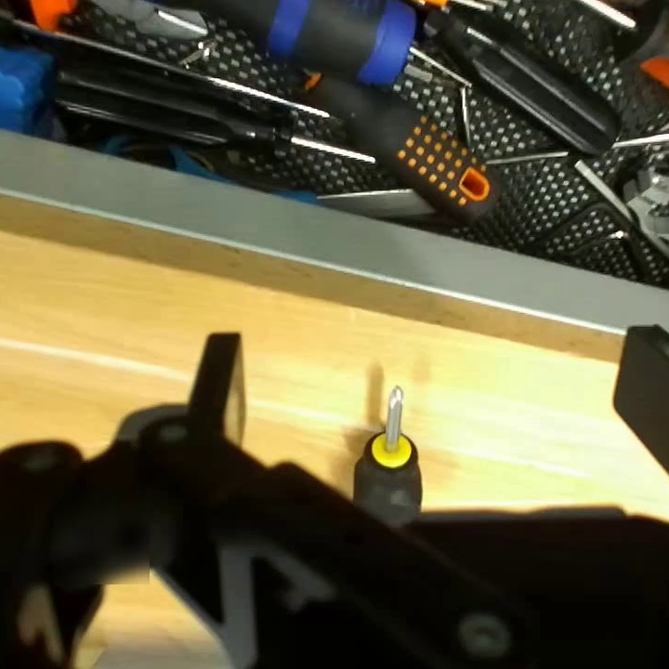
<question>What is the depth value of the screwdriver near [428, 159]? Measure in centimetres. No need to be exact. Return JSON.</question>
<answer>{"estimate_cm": 30}</answer>
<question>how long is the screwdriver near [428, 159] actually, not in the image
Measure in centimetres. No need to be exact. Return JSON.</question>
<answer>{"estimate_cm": 10}</answer>
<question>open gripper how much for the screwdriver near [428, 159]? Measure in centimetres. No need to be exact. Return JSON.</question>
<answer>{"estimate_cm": 3}</answer>
